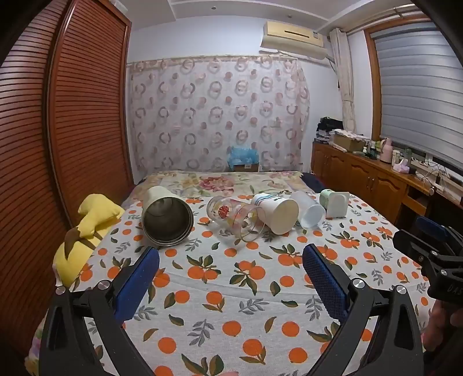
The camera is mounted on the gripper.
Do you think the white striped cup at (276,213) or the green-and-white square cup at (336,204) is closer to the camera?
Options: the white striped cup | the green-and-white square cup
the white striped cup
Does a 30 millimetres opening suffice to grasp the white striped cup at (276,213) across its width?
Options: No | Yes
No
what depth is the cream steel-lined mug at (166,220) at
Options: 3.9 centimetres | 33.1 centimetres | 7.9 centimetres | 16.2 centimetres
33.1 centimetres
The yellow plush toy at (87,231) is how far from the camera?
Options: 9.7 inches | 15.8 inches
15.8 inches
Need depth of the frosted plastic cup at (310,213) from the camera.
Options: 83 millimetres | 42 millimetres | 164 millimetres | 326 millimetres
326 millimetres
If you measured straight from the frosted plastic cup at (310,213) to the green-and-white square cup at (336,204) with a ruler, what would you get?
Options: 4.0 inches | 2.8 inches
4.0 inches
